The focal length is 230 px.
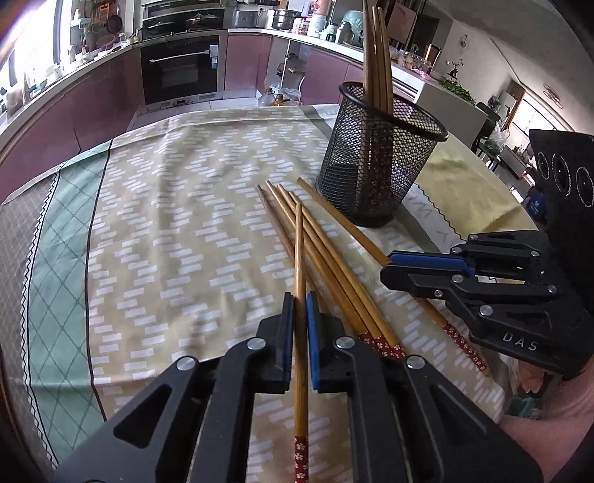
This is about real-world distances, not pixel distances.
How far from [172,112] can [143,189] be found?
2.176 m

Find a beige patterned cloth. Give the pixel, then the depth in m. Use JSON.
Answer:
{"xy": [178, 223], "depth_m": 0.156}

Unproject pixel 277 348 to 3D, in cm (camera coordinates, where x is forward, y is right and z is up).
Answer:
(7.9, -0.8, -4.1)

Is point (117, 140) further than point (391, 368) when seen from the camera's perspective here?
Yes

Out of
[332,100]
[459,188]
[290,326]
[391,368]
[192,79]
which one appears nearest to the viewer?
[391,368]

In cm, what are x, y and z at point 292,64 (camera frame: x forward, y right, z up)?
(130.0, -4.4, 127.2)

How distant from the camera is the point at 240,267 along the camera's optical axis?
0.146 m

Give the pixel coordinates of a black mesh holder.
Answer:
[379, 160]

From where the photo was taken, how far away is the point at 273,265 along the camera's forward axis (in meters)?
0.152

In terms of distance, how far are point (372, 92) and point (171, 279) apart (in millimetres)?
204

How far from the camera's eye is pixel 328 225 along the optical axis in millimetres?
181

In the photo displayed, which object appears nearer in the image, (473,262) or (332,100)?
(473,262)

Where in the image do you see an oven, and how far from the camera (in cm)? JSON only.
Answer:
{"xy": [182, 71], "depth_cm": 148.7}

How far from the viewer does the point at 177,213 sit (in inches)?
6.31

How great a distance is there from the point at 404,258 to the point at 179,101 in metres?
2.451

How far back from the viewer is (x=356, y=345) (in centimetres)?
7.7

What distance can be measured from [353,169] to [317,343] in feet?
0.399

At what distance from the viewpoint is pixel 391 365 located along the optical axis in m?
0.071

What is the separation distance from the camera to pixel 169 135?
213 mm

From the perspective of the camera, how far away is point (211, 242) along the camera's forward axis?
0.499 ft
